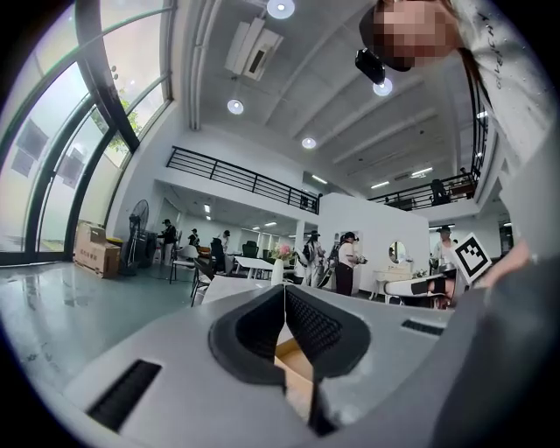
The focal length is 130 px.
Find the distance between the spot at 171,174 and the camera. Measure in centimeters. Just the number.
302.6
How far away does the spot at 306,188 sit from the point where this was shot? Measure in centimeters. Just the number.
671.0
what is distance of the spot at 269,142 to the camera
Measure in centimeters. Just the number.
481.8
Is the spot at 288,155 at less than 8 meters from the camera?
Yes
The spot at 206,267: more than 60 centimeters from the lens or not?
Yes
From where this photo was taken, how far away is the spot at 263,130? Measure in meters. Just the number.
4.727
